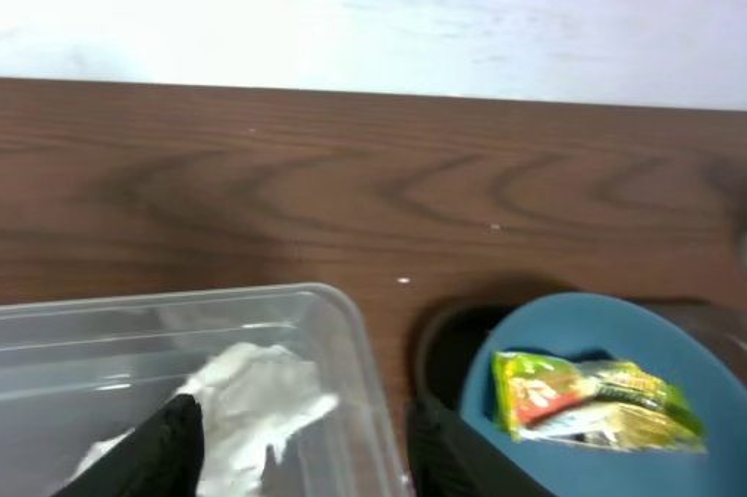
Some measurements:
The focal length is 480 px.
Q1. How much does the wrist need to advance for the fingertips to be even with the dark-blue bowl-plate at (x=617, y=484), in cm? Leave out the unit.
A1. 12.6

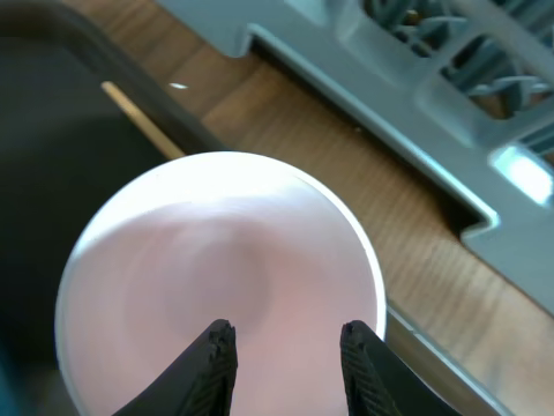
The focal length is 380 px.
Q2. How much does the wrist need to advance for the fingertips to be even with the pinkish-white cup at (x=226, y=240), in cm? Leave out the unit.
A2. 5.7

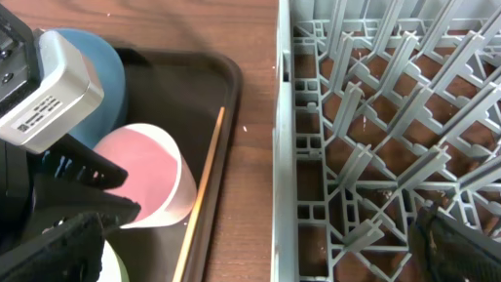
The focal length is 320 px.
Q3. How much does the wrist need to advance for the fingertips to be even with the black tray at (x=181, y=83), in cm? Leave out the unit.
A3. 28.3

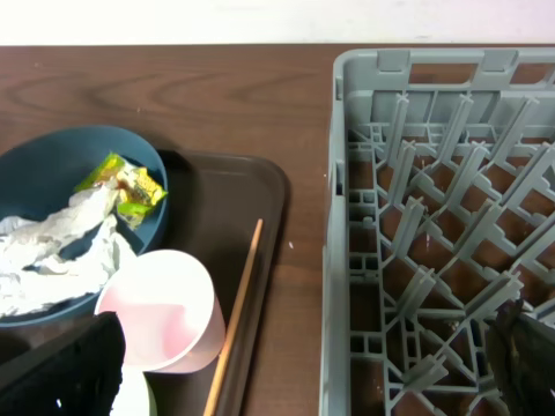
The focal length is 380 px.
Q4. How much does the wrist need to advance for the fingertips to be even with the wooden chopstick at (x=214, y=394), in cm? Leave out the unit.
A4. 12.2

